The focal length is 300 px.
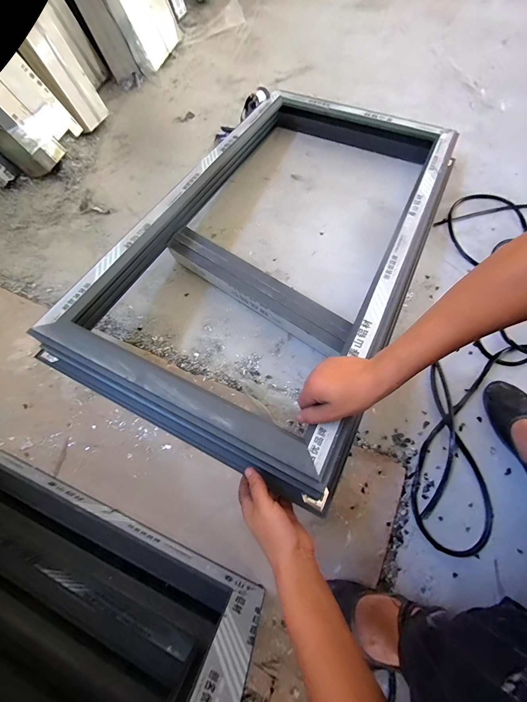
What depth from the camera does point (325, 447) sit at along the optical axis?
380 mm

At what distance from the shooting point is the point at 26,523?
0.493 metres

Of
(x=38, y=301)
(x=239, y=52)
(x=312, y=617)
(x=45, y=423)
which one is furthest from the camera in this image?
(x=239, y=52)

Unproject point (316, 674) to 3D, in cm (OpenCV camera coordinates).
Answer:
(4.8, 29.3, 27.4)

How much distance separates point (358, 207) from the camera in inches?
29.46

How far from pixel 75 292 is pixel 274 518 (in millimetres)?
458

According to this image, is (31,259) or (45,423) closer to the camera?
(45,423)

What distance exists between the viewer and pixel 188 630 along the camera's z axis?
42.5 centimetres

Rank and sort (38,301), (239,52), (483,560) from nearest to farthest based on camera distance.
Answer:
(483,560), (38,301), (239,52)

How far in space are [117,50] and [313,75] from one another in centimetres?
60.6

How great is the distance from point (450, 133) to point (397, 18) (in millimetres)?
750

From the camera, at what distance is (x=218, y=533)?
0.503 meters

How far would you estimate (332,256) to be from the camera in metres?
0.697

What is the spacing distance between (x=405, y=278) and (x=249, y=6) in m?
1.391

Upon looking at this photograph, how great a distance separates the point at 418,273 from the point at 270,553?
62.4cm

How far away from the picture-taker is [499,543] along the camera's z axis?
494 millimetres

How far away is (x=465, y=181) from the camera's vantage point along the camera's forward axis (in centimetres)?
77.8

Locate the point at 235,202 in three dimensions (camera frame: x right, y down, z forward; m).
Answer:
(-0.072, -0.379, 0.771)

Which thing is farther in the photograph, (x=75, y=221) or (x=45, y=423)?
(x=75, y=221)

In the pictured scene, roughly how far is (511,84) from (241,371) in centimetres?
118.6

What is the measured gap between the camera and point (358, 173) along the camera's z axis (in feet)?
2.601

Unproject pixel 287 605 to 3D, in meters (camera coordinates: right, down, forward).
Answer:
(0.024, 0.257, 0.305)

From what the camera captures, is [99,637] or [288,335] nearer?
[99,637]
